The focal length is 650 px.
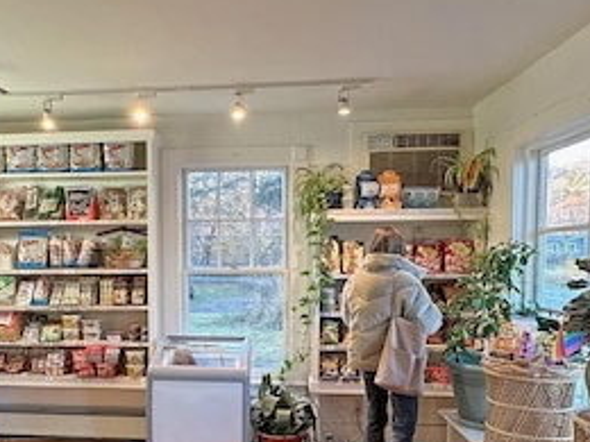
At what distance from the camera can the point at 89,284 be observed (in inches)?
181

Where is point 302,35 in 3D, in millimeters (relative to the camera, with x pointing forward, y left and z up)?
(3160, -5, 839)

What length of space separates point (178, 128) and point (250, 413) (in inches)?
84.4

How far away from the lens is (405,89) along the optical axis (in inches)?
167

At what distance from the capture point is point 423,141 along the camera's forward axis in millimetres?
4822

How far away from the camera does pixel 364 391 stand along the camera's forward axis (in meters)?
4.20

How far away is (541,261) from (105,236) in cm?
284

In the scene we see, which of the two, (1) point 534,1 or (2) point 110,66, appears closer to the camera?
(1) point 534,1

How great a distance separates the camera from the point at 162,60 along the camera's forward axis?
135 inches

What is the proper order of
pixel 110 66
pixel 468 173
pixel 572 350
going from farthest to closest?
pixel 468 173, pixel 110 66, pixel 572 350

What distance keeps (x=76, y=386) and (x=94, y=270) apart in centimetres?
84

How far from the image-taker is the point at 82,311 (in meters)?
4.61

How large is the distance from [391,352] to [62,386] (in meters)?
2.33

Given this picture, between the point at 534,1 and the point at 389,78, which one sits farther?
the point at 389,78

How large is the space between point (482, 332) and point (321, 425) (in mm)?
1448

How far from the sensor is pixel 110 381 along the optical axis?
4.34m

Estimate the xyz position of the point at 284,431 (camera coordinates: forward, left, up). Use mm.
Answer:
(4020, 82, -1349)

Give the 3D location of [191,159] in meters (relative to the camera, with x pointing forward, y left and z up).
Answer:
(4.78, 0.79, 0.43)

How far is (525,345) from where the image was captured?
9.83 feet

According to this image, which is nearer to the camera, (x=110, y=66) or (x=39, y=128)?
(x=110, y=66)

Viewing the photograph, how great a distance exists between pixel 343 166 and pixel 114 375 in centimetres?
222

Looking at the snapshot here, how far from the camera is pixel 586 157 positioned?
3466 millimetres

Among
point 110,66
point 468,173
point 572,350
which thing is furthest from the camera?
point 468,173
